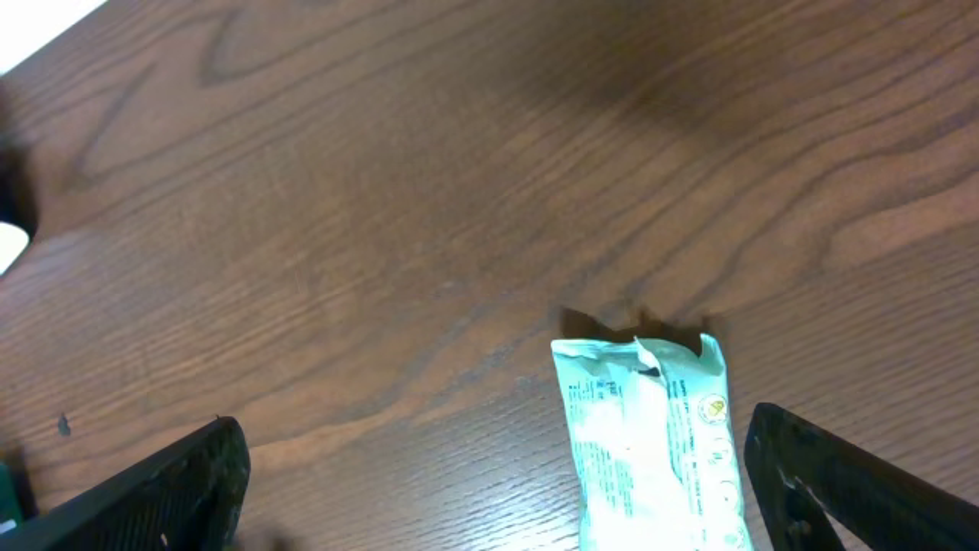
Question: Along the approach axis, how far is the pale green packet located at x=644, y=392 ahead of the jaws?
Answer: 10.5cm ahead.

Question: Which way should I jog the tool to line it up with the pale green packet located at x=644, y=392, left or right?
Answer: Right, that's it.

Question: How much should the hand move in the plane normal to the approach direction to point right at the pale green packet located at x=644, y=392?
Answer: It's 7.0cm to the right and 6.7cm down.

